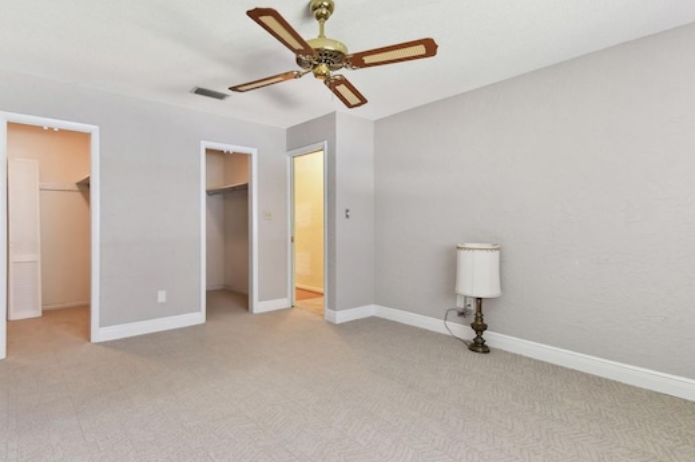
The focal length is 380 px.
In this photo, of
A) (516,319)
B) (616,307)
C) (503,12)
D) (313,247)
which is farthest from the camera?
(313,247)

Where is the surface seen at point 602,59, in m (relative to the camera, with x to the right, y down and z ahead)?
(1.94, -1.32, 3.02)

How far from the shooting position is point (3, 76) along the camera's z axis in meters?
3.06

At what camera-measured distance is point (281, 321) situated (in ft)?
14.7

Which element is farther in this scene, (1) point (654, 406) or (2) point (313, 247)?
(2) point (313, 247)

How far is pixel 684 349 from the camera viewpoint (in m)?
2.68

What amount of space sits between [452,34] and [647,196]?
1.81 metres

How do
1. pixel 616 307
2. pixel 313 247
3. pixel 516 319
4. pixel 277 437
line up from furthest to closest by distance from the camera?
pixel 313 247, pixel 516 319, pixel 616 307, pixel 277 437

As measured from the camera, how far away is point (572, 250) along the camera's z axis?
10.4 ft

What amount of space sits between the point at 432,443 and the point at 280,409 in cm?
93

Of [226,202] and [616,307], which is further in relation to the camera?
[226,202]

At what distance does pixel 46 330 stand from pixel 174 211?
74.6 inches

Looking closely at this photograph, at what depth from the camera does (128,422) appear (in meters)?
2.13

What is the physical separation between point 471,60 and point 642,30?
1.10m

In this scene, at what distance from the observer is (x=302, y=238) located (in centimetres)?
682

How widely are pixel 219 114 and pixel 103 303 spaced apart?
8.10ft

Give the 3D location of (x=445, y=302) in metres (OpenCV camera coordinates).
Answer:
(1.03, 0.76, 4.08)

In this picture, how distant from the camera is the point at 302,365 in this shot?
3.11 meters

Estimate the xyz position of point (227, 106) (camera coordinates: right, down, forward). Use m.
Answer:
(-1.37, -1.42, 4.16)

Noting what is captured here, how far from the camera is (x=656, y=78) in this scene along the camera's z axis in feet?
9.14

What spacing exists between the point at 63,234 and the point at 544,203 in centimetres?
595

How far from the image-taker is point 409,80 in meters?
3.55
